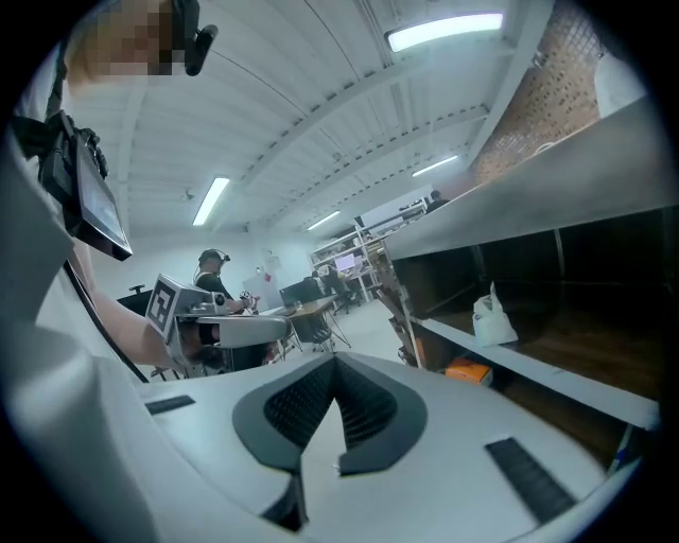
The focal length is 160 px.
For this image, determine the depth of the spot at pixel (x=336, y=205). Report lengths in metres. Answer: Roughly 4.276 m from the viewpoint.
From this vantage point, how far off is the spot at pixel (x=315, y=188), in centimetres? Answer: Looks like 318.0 cm.
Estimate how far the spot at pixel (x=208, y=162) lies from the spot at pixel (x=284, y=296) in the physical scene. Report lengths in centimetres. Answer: It comes to 228.9 cm.
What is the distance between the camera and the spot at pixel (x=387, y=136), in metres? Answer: Looks like 2.166 m.
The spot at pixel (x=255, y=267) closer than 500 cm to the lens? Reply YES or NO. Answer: YES
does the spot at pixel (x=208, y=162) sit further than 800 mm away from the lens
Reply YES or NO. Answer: YES
